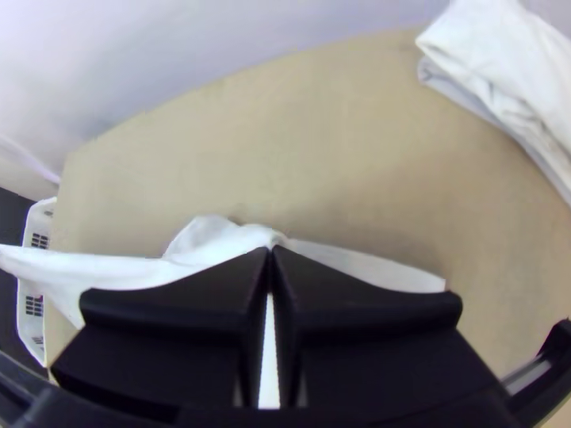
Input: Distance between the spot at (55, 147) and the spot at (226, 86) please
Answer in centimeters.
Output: 75.9
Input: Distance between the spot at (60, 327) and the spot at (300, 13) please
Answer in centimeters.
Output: 85.2
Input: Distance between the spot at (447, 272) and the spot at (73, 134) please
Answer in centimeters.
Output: 96.4
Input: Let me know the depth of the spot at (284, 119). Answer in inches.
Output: 13.1
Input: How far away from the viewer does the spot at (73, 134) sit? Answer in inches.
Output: 25.1
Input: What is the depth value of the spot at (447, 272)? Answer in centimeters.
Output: 21.8
